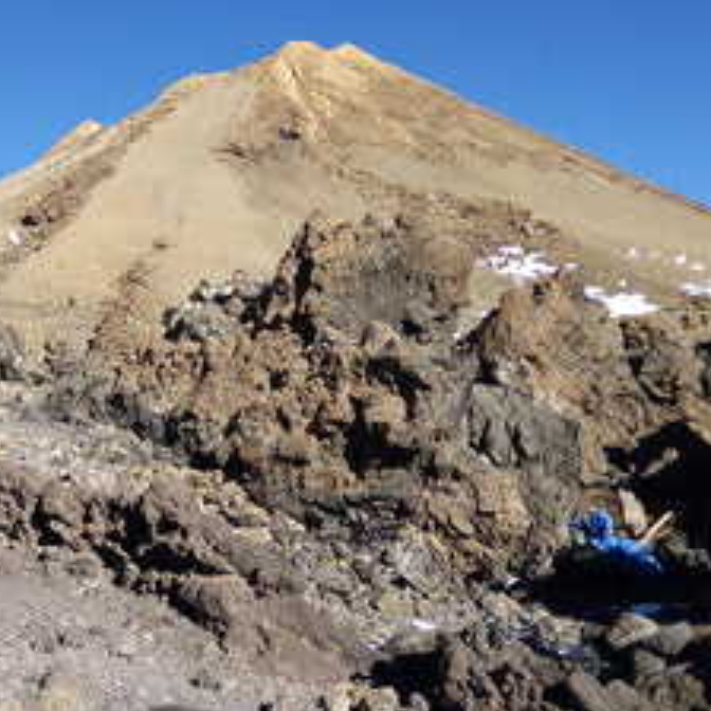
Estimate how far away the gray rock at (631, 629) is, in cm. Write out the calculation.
Endpoints: (607, 646), (651, 617)
Actual size ≈ 29.2 cm
Size in the image = √((651 − 607)² + (646 − 617)²) = 53 px
Focal length ≈ 1100 px
Distance from the camera = focal length × actual size ÷ size in the image = 1100 × 29.2 ÷ 53 = 606.0 cm
